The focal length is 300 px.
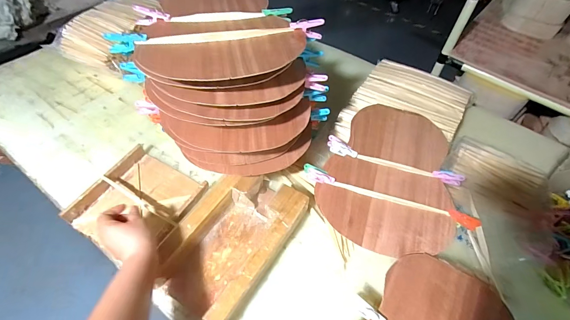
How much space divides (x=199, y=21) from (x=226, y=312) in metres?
0.472

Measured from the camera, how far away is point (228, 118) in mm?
459

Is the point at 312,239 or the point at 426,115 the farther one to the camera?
the point at 426,115

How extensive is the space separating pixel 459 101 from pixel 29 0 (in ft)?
6.306

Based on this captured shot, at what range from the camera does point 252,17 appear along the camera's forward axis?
52.9 centimetres

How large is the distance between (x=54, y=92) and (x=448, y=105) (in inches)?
40.36

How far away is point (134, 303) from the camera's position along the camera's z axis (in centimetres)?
37.2

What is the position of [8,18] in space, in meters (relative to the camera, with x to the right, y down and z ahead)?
(-1.234, -0.635, 1.343)

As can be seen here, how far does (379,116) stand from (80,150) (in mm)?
696

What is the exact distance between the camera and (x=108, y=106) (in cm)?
79.9

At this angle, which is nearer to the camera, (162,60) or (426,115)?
(162,60)

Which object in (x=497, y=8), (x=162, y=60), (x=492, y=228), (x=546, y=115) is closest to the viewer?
(x=162, y=60)

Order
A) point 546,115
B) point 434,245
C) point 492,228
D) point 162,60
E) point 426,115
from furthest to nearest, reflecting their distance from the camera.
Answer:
point 546,115 → point 426,115 → point 492,228 → point 434,245 → point 162,60

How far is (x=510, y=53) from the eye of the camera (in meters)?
0.994

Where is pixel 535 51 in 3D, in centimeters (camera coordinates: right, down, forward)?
(84.2, -36.6, 100.9)

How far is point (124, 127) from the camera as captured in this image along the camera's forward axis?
0.751m

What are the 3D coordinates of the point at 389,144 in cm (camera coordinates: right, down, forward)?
(22.5, -3.2, 64.6)

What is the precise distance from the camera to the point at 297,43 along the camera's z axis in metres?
0.457

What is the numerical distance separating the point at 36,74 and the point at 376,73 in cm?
95.9

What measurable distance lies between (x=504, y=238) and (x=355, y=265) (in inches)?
12.06

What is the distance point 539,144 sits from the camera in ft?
2.556

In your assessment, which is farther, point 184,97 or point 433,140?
point 433,140

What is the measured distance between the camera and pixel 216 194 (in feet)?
1.887
